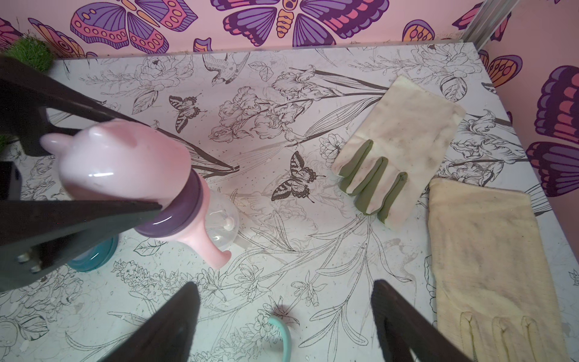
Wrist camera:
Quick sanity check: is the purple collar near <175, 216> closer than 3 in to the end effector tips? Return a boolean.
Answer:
false
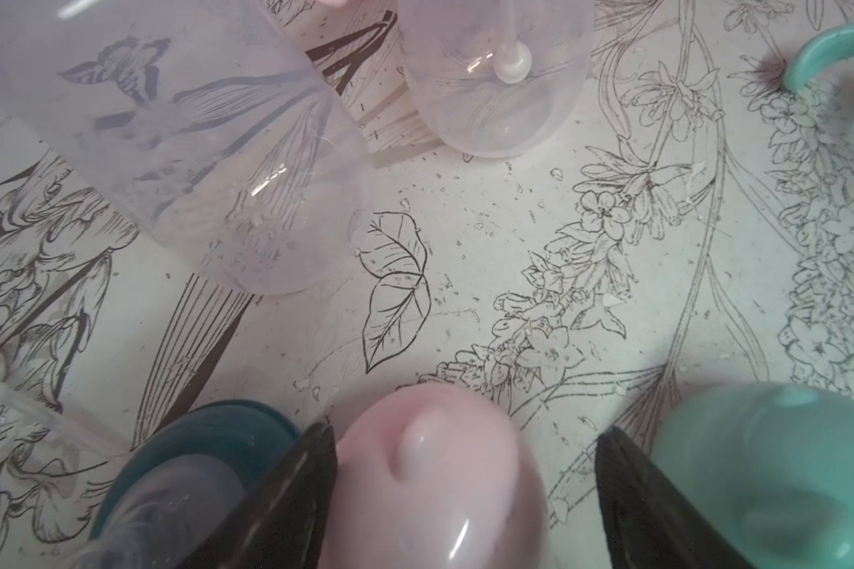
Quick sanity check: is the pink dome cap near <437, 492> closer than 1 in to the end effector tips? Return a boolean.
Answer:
true
